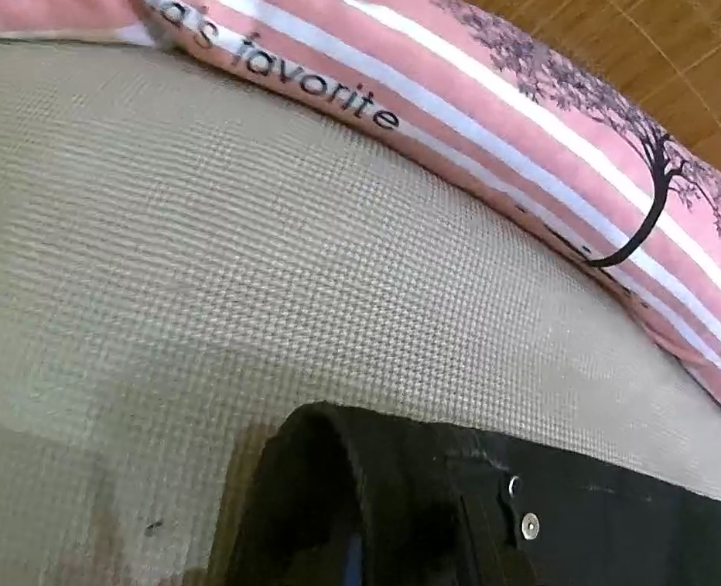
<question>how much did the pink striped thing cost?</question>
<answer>Can't tell from the photo.</answer>
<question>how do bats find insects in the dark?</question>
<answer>Most insect-eating bats use echolocation, listening for echoes of their own calls.</answer>
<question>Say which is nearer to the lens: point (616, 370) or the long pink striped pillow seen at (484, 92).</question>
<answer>long pink striped pillow seen at (484, 92)</answer>
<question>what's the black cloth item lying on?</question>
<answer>It's lying on a beige textured fabric surface.</answer>
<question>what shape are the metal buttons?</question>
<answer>Round</answer>
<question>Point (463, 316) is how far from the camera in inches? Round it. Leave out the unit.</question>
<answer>7</answer>
